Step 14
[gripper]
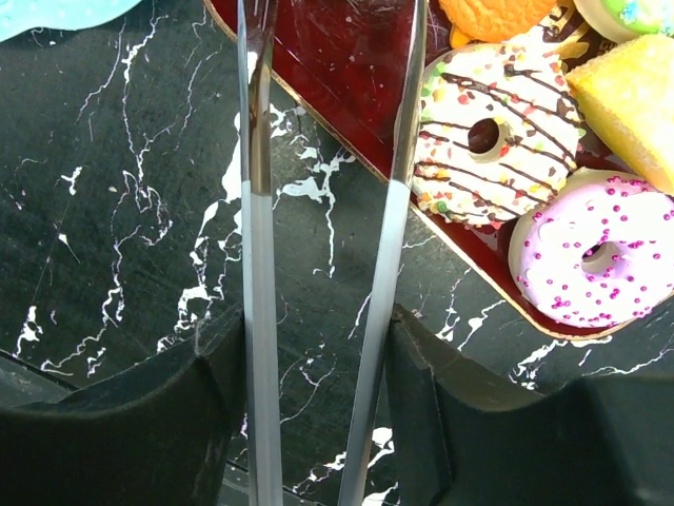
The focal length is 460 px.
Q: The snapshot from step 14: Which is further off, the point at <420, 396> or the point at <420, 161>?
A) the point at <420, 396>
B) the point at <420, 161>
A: B
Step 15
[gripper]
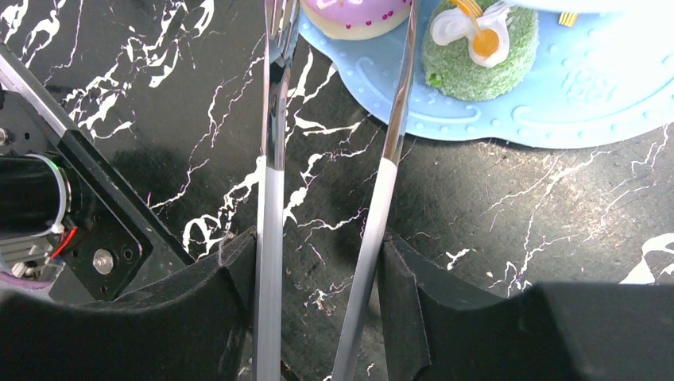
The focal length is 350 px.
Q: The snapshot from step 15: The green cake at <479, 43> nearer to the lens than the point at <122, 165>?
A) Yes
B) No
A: A
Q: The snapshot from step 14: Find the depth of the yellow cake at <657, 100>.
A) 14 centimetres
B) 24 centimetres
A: A
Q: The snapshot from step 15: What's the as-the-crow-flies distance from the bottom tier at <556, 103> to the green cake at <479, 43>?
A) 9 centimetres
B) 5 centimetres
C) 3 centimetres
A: B
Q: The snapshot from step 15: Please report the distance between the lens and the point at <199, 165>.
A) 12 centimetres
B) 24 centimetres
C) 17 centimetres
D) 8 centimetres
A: B
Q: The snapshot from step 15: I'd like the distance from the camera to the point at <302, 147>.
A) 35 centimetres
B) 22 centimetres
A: B
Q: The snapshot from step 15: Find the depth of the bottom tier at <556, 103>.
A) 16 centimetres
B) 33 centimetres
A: A
